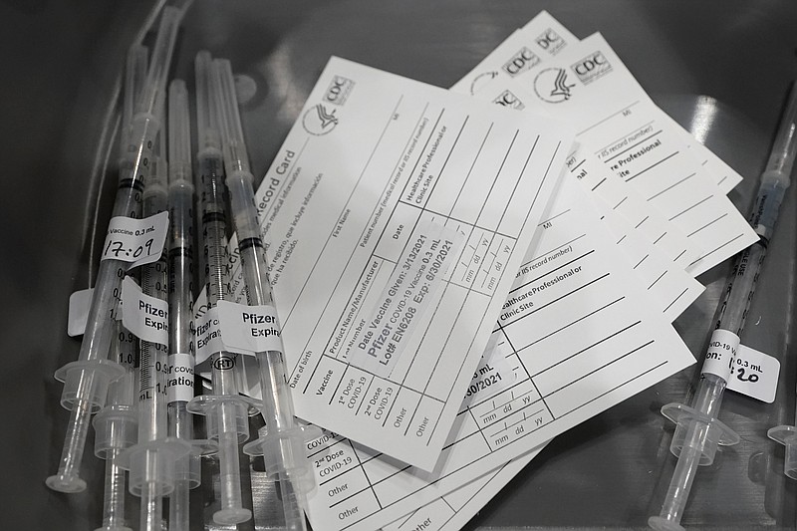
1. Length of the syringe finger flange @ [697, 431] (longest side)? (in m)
0.020
